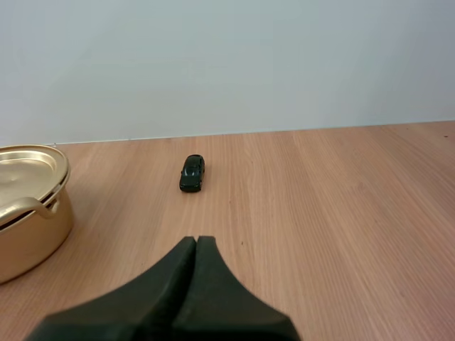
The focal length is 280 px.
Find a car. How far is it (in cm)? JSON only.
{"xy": [193, 172], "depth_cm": 36.5}
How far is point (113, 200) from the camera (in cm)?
35.4
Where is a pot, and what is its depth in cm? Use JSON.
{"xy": [28, 206], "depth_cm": 22.4}
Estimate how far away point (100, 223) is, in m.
0.32
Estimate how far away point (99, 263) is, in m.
0.27
